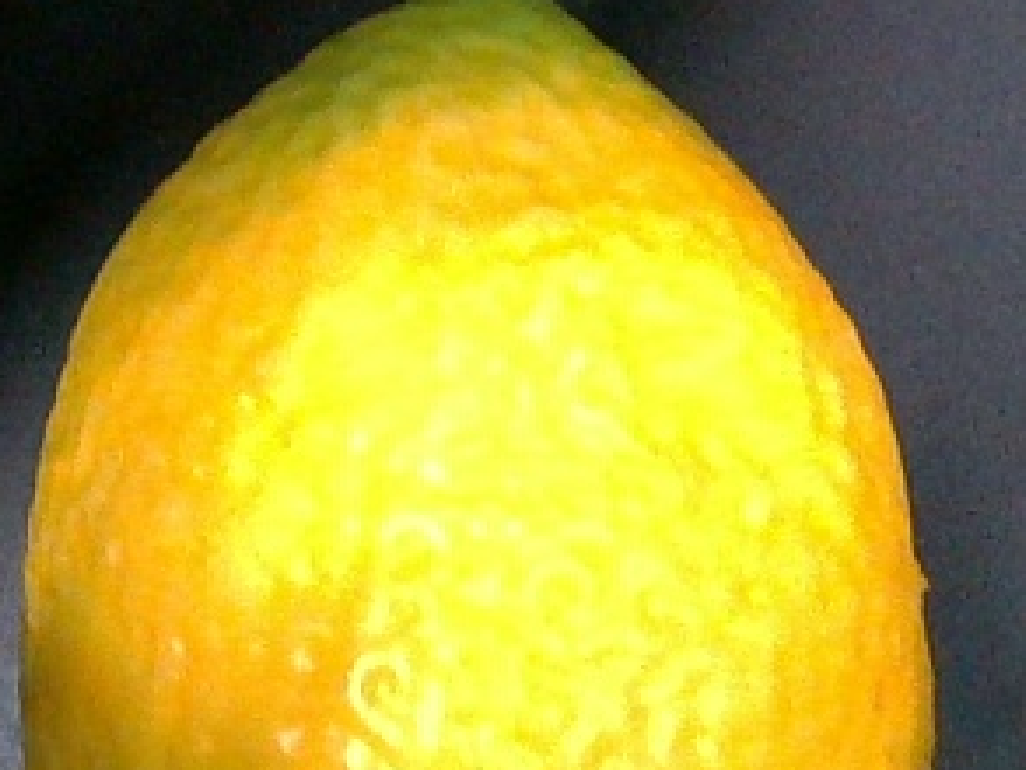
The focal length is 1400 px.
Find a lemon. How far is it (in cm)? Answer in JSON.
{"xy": [491, 533], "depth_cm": 7.1}
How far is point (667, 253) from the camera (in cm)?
7.5
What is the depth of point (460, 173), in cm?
7.6
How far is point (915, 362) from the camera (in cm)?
13.2
